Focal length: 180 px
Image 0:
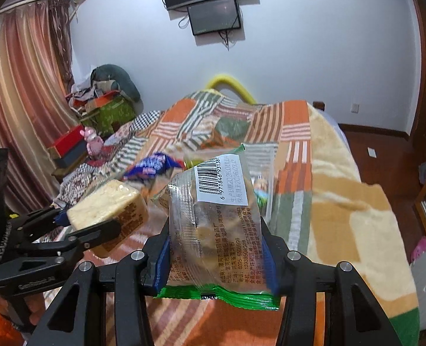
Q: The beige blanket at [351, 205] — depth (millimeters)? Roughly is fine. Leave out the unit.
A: 227
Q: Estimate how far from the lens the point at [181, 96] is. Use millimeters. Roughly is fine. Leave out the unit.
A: 1637
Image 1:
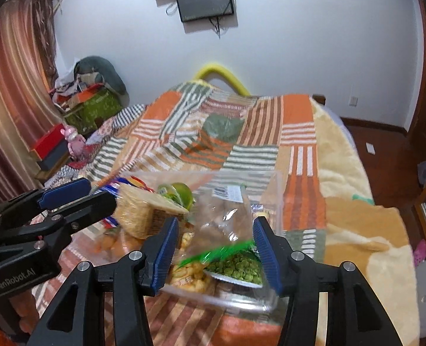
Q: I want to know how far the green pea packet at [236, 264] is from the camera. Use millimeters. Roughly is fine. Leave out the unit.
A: 154
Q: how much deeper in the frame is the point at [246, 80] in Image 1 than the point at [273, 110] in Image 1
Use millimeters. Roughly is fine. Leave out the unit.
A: 780
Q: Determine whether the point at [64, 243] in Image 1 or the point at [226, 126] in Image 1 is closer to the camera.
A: point at [64, 243] in Image 1
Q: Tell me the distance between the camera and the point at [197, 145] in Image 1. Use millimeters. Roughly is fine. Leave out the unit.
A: 484
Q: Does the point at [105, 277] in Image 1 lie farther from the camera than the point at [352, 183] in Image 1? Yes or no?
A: No.
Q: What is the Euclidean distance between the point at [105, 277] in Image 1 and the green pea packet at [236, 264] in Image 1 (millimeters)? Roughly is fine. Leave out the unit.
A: 122
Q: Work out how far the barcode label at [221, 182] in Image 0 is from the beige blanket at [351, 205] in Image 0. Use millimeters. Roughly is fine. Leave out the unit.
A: 256
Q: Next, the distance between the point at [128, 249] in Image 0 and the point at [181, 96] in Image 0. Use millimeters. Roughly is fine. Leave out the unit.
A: 1628
